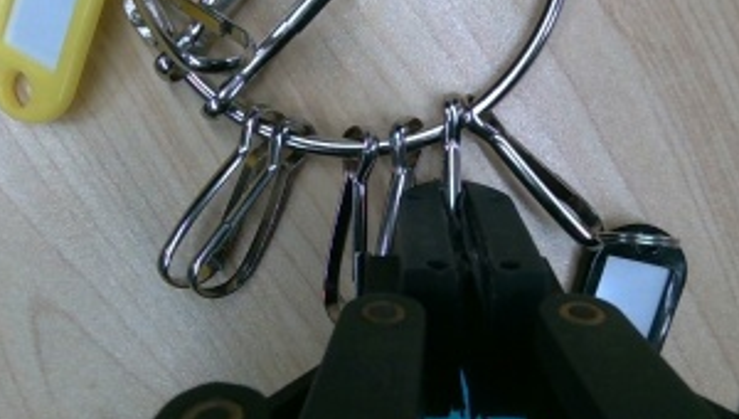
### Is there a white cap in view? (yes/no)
no

### Let me know the depth of pixel (636, 240). I need it in centimeters.
approximately 10.5 cm

### At what distance from the camera does the yellow tag appear (centimeters)?
approximately 9.7 cm

### What depth does the camera see pixel (70, 287) at (centimeters)?
approximately 11.2 cm

